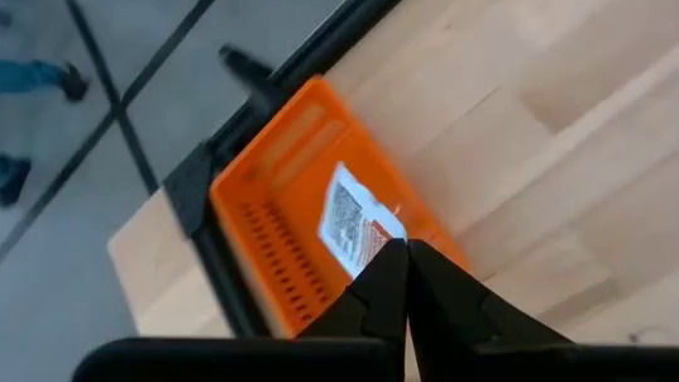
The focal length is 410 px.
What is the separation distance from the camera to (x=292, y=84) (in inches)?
12.29

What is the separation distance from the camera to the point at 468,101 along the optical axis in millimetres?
264

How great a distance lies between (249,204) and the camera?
0.30 meters

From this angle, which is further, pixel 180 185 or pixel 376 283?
pixel 180 185

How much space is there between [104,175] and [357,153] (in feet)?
4.58

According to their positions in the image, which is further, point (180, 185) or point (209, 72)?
point (209, 72)

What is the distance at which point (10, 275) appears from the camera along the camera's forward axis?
162.5cm

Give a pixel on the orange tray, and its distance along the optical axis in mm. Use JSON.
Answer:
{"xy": [280, 216], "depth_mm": 314}

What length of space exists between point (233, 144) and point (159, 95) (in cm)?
116.0

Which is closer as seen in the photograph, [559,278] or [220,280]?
[559,278]

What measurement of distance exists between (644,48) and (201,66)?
1.24m

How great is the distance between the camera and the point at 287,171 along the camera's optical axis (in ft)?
1.00

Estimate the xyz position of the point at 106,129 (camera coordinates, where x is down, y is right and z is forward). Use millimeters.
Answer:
(-214, -810, 1451)

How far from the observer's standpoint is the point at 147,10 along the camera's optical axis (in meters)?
1.43

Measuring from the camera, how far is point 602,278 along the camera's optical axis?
22.1 cm

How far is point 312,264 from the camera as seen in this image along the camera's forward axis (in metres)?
0.30

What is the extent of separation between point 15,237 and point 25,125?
1.479ft

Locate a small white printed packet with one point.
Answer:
(353,215)

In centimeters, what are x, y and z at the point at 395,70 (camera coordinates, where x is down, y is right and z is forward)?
(-8.6, 4.0, 29.1)
